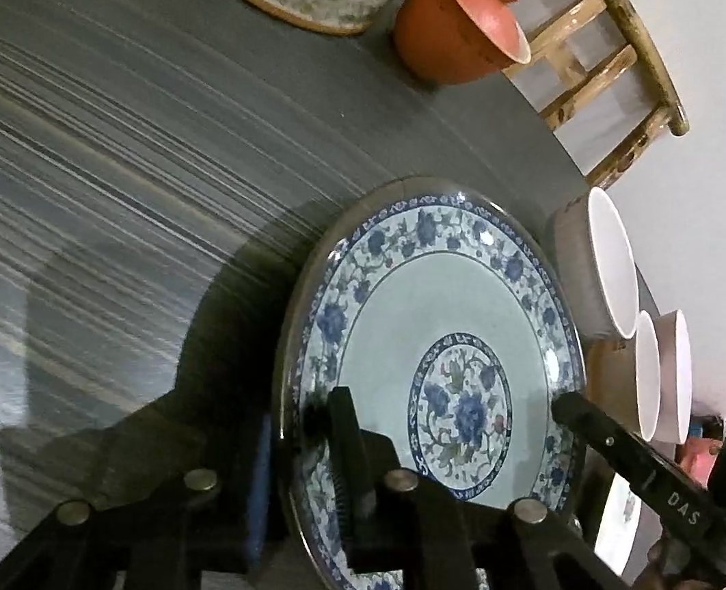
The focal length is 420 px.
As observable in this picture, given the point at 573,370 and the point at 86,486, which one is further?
the point at 573,370

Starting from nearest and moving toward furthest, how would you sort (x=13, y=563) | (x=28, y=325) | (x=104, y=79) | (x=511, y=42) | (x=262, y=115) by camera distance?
(x=13, y=563), (x=28, y=325), (x=104, y=79), (x=262, y=115), (x=511, y=42)

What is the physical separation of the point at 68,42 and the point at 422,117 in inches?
8.13

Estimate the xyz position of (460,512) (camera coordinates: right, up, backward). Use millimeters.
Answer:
(19, -39, -68)

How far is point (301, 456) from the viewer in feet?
0.369

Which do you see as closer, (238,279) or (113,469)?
(113,469)

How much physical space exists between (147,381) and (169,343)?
16mm

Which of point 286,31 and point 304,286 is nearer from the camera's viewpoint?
point 304,286

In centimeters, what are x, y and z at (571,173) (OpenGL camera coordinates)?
(23.7, 13.1, -41.6)

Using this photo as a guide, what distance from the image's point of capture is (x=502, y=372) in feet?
0.676

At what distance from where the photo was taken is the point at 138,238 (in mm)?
130

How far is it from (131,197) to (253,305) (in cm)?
6.2

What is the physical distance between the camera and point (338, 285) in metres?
0.146

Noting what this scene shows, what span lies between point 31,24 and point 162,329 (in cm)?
14.6

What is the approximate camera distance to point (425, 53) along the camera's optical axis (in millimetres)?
229

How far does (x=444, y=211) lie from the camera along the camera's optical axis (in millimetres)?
184

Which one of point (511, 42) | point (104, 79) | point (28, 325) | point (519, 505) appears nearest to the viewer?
point (519, 505)

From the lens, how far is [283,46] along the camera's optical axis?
18.9 centimetres

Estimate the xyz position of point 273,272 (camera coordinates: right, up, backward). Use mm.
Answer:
(-36, 9, -164)

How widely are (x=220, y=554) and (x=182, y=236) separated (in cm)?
11.4

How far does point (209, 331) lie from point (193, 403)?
0.086 feet

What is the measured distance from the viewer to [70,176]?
117mm

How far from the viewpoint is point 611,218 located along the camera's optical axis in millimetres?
304
